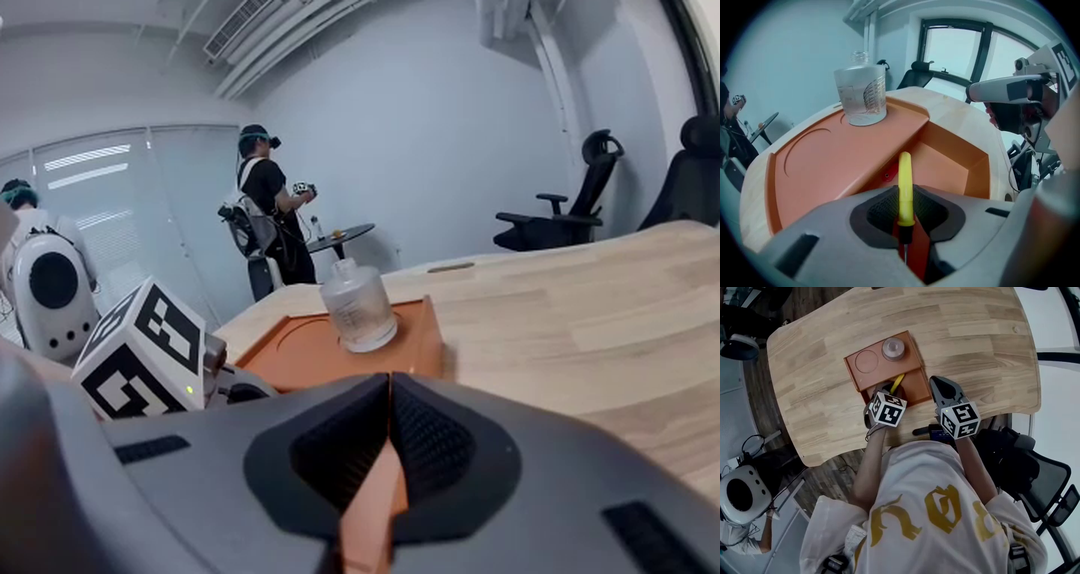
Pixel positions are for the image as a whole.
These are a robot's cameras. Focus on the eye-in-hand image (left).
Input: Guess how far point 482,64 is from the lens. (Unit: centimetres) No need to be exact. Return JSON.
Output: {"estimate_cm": 113}
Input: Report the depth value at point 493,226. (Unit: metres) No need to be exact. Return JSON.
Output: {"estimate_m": 1.75}
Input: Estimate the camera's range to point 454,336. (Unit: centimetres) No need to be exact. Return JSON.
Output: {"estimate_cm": 31}
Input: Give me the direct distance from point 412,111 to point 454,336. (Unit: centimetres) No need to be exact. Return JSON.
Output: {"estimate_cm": 204}
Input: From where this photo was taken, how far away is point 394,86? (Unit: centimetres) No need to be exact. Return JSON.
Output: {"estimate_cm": 152}
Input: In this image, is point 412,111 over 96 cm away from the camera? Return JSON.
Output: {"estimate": true}
